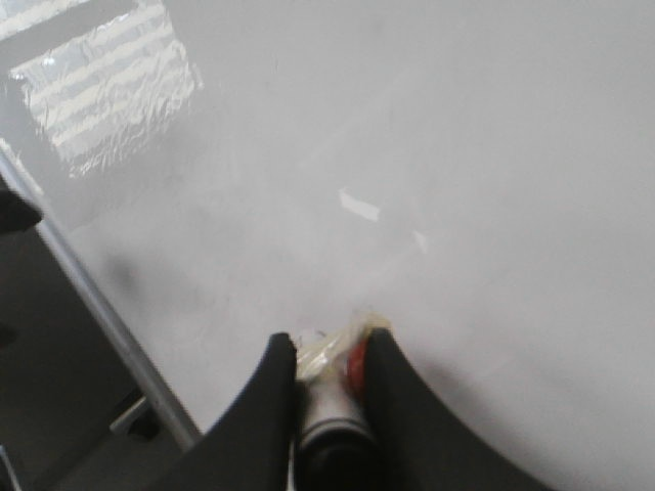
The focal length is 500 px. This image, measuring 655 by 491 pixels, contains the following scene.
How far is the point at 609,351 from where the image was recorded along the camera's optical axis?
17.1 cm

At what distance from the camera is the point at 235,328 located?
297 millimetres

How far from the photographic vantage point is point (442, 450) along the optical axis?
2.69 inches

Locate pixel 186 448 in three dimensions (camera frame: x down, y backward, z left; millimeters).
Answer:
(133, -315, 90)

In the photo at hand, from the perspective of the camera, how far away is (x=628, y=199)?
0.170 meters

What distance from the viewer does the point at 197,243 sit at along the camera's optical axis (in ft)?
1.082

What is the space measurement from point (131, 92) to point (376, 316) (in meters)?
0.291

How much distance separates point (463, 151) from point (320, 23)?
0.113 m

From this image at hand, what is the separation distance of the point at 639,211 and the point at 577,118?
0.129ft

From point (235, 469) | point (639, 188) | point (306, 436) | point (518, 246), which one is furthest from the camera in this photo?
point (518, 246)

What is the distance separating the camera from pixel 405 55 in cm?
23.0

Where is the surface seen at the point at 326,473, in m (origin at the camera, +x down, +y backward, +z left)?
(0.040, -0.084, 0.001)

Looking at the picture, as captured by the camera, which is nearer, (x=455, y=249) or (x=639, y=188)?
(x=639, y=188)

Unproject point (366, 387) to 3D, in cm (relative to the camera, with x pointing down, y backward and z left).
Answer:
(2.9, -9.6, -0.7)

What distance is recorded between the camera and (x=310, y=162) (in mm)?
265

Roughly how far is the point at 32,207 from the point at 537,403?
8.92 inches

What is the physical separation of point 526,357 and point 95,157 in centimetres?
39.3

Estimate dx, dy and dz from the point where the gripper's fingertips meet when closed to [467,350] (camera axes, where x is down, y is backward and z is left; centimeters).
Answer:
(1.5, -8.6, -5.4)

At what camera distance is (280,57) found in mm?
285

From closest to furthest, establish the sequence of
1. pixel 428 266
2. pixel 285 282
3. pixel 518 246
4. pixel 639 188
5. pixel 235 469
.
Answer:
pixel 235 469, pixel 639 188, pixel 518 246, pixel 428 266, pixel 285 282

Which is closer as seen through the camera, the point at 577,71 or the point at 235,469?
the point at 235,469

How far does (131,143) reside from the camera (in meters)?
0.398

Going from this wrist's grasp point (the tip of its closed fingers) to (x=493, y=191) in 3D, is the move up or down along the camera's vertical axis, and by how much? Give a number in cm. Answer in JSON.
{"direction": "up", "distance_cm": 4.9}

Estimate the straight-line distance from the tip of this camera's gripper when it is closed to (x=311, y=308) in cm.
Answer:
14.2

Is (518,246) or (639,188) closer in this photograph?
(639,188)

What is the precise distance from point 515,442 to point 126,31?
1.328ft

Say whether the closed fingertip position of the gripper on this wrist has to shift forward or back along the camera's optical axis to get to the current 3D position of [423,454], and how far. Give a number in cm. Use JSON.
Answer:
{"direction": "back", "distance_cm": 5.0}
